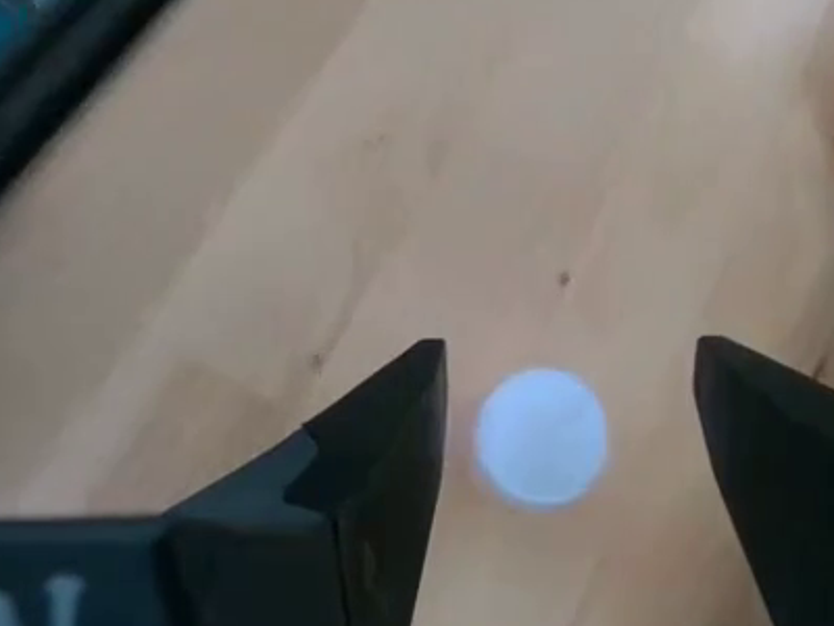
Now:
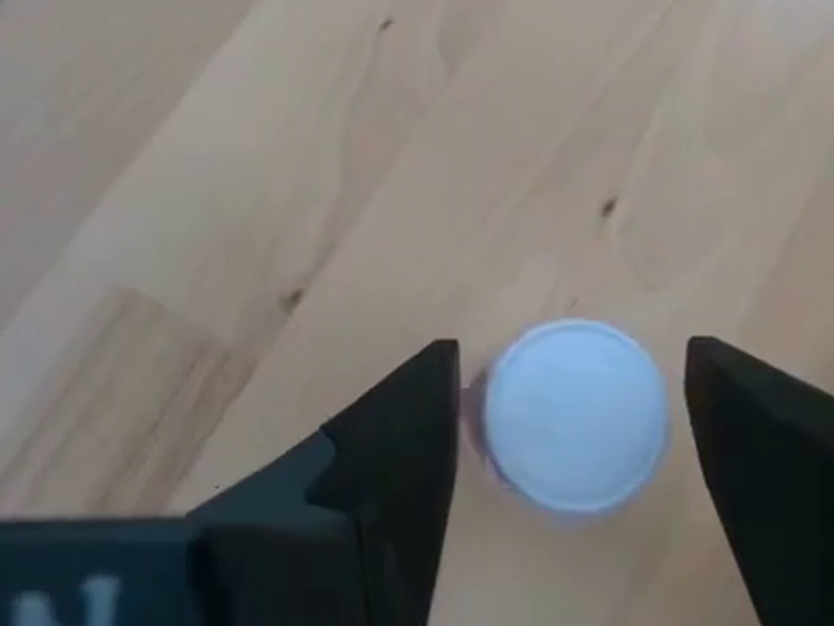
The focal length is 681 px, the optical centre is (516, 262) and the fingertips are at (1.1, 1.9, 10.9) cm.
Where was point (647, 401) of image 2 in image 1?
[588, 426]
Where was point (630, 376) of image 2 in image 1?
[582, 409]
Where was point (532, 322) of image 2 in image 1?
[507, 372]
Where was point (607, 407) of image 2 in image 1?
[561, 431]
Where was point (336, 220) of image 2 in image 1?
[350, 298]
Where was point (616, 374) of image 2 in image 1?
[571, 408]
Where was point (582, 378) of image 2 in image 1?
[543, 412]
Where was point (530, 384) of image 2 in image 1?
[506, 416]
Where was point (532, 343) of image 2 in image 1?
[508, 387]
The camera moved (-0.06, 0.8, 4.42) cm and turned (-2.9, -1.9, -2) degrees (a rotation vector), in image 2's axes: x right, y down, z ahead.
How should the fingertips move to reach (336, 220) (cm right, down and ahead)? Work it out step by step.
In image 1: (350, 298)
Lens distortion: small
Without the rotation = (350, 298) rotated by (2.9, 1.9, 2) degrees = (373, 258)
Shift in y = 258 − 220 = 38 px
Pixels from centre = 258 − 262 = -4 px
Depth = (focal length × move down − pixels from centre × move ahead) ÷ shift = (681 × 0.8 − (-4) × 4.42) ÷ 38 = (544.8 − (-17.68)) ÷ 38 = 562.48 ÷ 38 = 14.8 cm
Right of the camera = (x − centre x) × depth ÷ focal length = (336 − 516) × 14.8 ÷ 681 = -3.9 cm
Down from the camera = (y − centre y) × depth ÷ focal length = (220 − 262) × 14.8 ÷ 681 = -0.9 cm
Offset = (right, down, depth) − fingertips = (-3.9, -0.9, 14.8) − (1.1, 1.9, 10.9) = (-5.0, -2.8, 3.9) cm
Between the fingers? no
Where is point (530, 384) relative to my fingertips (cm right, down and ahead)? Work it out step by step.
In image 1: (506, 416)
Lens distortion: small
Without the rotation = (506, 416) rotated by (2.9, 1.9, 2) degrees = (524, 380)
Shift in x = 524 − 530 = -6 px, too small to triangulate
Depth ≈ 9.0 cm
Right of the camera = (x − centre x) × depth ÷ focal length = (530 − 516) × 9.0 ÷ 681 = 0.2 cm
Down from the camera = (y − centre y) × depth ÷ focal length = (384 − 262) × 9.0 ÷ 681 = 1.6 cm
Offset = (right, down, depth) − fingertips = (0.2, 1.6, 9.0) − (1.1, 1.9, 10.9) = (-0.9, -0.3, -1.9) cm
Between the fingers? yes
